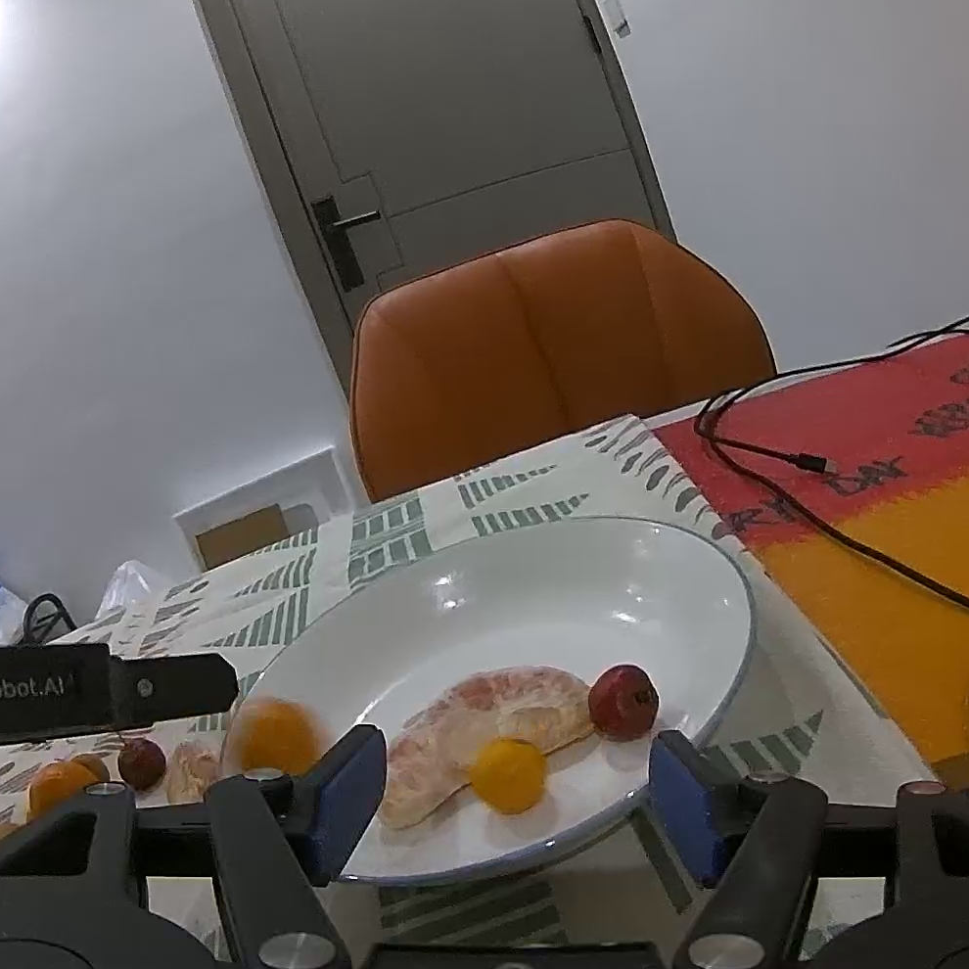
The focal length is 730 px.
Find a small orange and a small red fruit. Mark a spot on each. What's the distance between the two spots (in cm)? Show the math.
Small orange: at (505, 775), depth ≈ 22.7 cm
Small red fruit: at (625, 705), depth ≈ 24.2 cm
Difference in the image plane ≈ 4.5 cm
Depth difference = 24.2 - 22.7 = 1.5 cm
Distance = √(difference in the image plane² + depth difference²) = √(4.5² + 1.5²) = 4.7 cm
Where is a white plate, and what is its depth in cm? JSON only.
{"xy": [581, 594], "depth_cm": 32.2}
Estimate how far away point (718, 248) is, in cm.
144.4
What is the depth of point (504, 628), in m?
0.336
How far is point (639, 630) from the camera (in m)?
0.290
